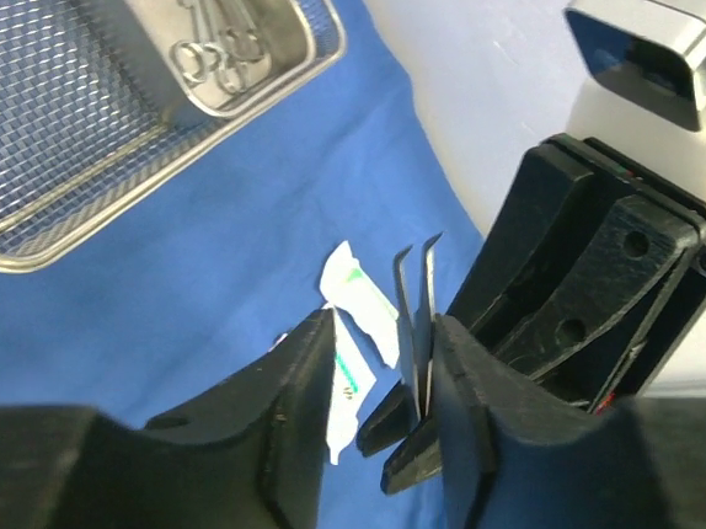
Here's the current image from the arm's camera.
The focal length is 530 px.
Operator: Relative to my gripper, is the tray located at 36,145 on the left or the right?
Robot: left
Operator: Tell me how much farther the gripper must advance to line up with the tray located at 36,145. Give it in m.
Robot: 0.149
